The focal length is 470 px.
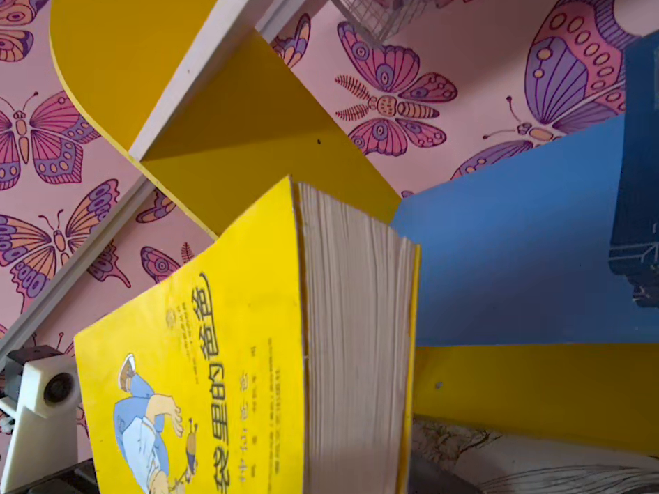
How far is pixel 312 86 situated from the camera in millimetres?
744

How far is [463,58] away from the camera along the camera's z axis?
1.922 feet

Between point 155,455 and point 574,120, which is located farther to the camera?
point 574,120

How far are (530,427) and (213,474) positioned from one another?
14.17 inches

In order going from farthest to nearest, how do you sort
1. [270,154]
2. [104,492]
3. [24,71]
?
[24,71] → [270,154] → [104,492]

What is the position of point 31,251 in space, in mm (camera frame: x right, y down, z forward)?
(-470, 7, 699)

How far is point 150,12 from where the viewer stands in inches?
17.23

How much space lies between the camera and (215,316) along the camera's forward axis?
0.17 meters

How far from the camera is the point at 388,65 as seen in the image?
2.121ft

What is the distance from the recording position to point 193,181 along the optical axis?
0.44 meters

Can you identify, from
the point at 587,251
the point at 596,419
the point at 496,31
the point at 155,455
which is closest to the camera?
the point at 155,455

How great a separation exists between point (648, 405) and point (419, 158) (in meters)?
0.45

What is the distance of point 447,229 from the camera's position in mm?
482

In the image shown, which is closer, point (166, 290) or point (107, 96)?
point (166, 290)

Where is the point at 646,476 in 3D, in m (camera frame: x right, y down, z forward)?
(0.225, 0.155, 0.354)

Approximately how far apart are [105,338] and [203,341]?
11.0cm

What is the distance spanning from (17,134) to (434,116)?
2.086 ft

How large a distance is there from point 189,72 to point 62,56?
181 mm

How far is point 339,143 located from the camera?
0.55 meters

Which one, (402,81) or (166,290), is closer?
(166,290)

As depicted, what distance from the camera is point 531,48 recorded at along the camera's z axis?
0.54 meters

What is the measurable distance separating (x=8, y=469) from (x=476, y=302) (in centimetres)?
34.5

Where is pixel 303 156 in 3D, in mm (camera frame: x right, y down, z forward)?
(-32, -91, 519)
